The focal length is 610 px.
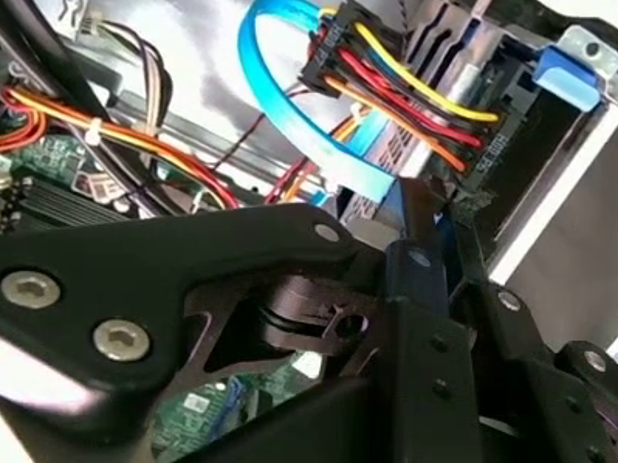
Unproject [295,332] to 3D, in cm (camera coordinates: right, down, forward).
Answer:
(-0.2, 1.8, 10.9)

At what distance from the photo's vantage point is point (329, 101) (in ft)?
1.016

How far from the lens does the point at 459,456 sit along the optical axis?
7.0cm

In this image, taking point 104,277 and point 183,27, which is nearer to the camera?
point 104,277

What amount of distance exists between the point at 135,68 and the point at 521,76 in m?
0.212

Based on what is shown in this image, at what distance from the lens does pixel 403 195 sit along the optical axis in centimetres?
14.4

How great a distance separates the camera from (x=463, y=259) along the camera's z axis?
13.2 cm

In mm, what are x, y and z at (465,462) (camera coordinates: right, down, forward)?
(18, 27, 69)

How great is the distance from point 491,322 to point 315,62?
0.271ft

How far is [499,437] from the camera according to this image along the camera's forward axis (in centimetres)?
8.7

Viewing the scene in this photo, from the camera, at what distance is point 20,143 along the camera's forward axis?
0.921 ft

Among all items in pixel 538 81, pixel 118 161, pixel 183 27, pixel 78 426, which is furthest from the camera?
pixel 183 27

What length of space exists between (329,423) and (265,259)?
0.030 meters

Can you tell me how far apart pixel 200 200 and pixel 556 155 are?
0.656 ft

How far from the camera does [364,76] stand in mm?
157

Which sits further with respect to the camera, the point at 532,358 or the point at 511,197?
the point at 511,197

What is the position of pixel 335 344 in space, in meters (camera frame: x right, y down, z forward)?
(0.005, 0.021, 0.113)

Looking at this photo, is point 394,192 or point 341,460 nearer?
point 341,460

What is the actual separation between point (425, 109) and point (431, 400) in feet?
0.317

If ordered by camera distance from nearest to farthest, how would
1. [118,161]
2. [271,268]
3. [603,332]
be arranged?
[271,268]
[603,332]
[118,161]

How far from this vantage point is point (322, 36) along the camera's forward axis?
160 mm

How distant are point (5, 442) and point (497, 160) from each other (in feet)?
0.408

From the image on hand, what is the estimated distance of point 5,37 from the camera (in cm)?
19.6
